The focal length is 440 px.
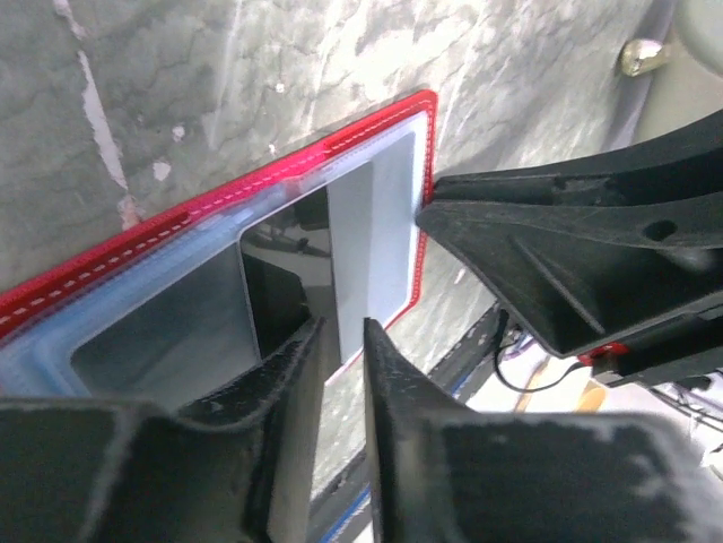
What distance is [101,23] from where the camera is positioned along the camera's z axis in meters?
0.07

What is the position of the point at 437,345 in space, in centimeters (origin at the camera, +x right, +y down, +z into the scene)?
(5.1, 4.7, 29.2)

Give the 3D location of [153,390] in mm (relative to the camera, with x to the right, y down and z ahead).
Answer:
(-50, 28, 106)

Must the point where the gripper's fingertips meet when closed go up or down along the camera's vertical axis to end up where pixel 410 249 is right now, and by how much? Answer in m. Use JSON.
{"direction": "up", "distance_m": 0.029}

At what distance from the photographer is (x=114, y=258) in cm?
9.2

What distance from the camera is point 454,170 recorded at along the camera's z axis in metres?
0.20

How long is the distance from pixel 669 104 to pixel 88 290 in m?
0.43

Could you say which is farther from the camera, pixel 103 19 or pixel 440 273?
pixel 440 273

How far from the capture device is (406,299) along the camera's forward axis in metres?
0.21

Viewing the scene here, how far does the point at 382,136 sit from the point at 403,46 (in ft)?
0.09

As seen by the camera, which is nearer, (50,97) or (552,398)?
(50,97)

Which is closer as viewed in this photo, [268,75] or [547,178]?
[268,75]

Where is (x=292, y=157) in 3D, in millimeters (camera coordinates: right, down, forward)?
(-19, -31, 120)

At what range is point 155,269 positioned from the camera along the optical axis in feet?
0.32

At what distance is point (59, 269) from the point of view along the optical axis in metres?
0.09

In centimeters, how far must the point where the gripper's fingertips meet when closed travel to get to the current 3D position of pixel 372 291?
3.0

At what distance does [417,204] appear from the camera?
0.579 ft

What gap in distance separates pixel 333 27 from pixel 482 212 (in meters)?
0.08

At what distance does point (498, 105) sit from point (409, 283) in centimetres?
9.5

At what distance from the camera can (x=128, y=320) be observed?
9.4 cm

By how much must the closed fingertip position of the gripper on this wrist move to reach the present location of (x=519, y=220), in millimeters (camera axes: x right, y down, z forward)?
(53, -38, 3)

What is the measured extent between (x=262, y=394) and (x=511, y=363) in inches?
19.99

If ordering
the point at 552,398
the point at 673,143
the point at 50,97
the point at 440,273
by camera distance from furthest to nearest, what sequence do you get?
the point at 552,398
the point at 440,273
the point at 673,143
the point at 50,97

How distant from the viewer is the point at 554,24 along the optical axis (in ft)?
0.72

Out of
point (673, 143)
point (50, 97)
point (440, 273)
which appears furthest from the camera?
point (440, 273)

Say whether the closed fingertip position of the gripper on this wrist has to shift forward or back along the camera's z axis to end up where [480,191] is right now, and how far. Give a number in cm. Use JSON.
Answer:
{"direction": "forward", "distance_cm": 2.6}

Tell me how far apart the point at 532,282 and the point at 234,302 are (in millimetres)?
113
